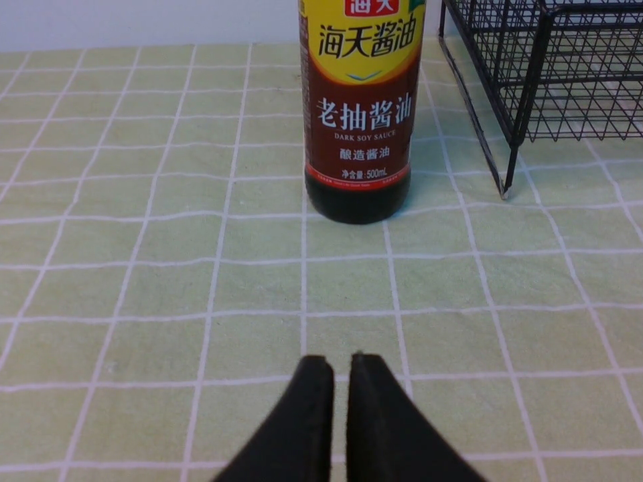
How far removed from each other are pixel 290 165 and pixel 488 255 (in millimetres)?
144

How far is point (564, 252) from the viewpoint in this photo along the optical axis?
339mm

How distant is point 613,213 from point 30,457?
1.091 ft

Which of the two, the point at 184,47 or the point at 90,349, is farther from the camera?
the point at 184,47

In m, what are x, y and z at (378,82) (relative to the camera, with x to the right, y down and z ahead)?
(0.028, -0.079, 0.302)

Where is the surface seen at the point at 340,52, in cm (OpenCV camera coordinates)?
(0.9, -9.1, 29.3)

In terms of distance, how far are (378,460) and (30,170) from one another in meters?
0.38

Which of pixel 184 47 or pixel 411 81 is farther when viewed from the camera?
pixel 184 47

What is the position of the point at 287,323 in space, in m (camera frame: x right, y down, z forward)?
(-0.017, 0.041, 0.301)

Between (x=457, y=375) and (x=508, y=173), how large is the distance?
146 millimetres

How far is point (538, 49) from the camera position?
31.1cm

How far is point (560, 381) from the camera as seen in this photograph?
0.28 m

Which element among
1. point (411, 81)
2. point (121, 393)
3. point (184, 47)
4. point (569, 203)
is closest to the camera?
point (121, 393)

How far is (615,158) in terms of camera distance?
16.01 inches

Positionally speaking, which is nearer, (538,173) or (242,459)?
(242,459)

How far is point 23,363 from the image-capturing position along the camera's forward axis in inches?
11.12

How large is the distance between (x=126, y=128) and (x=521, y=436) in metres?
0.33

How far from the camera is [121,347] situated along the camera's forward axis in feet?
0.95

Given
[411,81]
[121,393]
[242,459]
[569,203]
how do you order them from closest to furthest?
[242,459]
[121,393]
[411,81]
[569,203]

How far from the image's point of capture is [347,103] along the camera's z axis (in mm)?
310

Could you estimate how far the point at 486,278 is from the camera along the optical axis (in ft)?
1.06

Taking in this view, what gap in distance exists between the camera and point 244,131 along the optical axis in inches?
17.11

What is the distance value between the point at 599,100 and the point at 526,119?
0.466ft
